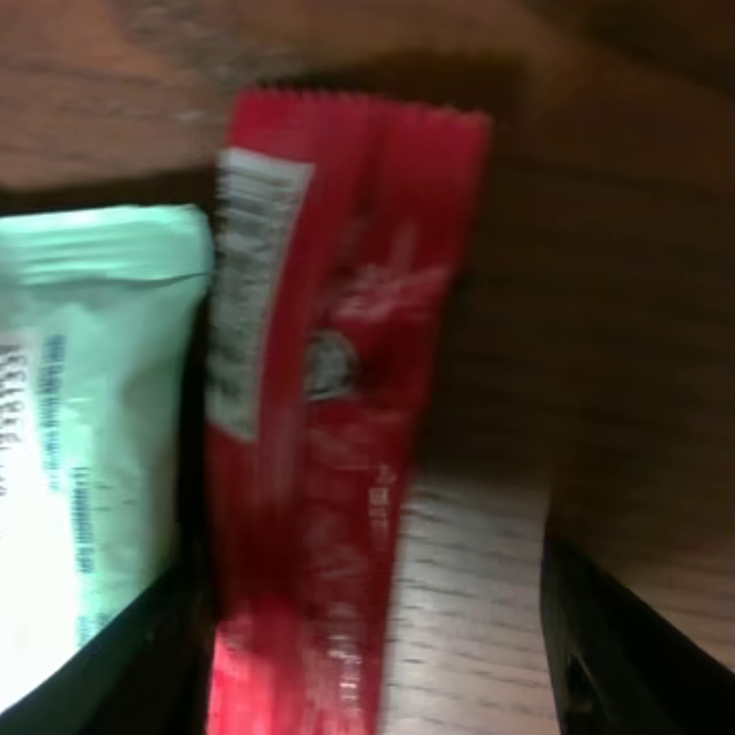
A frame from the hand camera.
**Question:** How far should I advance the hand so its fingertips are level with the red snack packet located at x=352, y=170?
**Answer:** approximately 7 mm

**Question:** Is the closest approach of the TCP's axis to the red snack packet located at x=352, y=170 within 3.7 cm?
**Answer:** no

